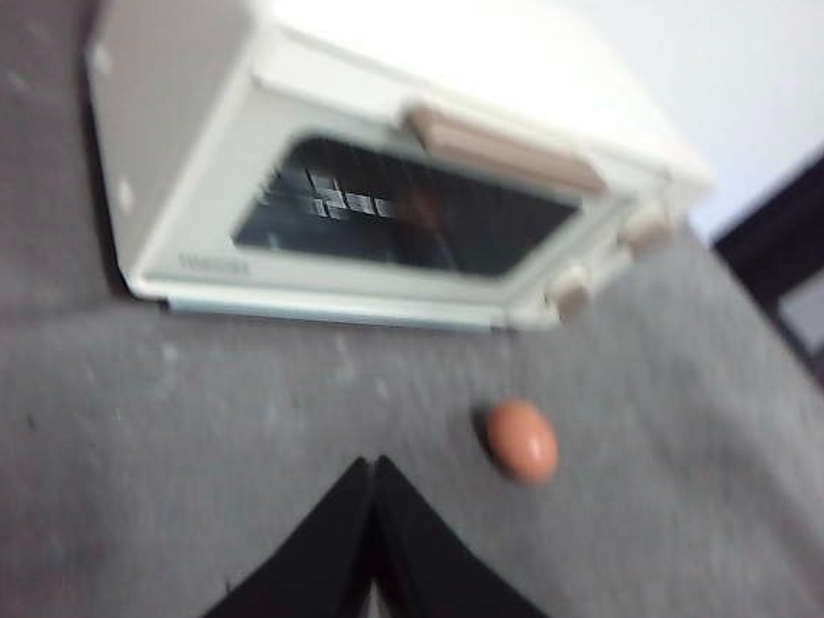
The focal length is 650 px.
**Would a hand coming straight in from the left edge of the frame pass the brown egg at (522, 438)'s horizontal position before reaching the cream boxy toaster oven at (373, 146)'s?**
No

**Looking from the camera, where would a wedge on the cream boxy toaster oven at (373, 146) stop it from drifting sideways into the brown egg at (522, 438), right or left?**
Right

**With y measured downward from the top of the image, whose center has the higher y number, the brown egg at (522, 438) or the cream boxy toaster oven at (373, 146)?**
The brown egg

